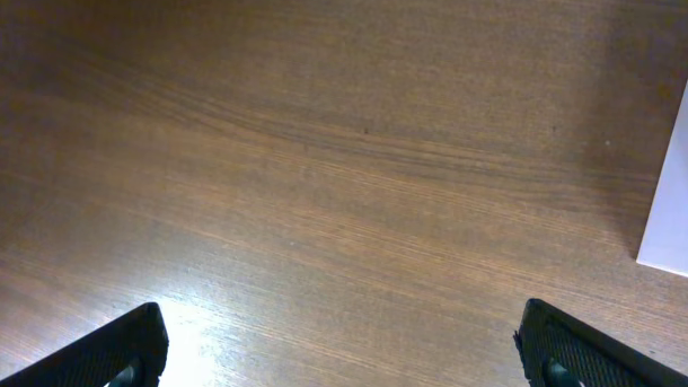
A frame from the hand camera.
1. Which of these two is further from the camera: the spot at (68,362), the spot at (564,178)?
the spot at (564,178)
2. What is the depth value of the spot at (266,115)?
It's 0.354 m away.
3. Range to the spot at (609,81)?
0.291 m from the camera.
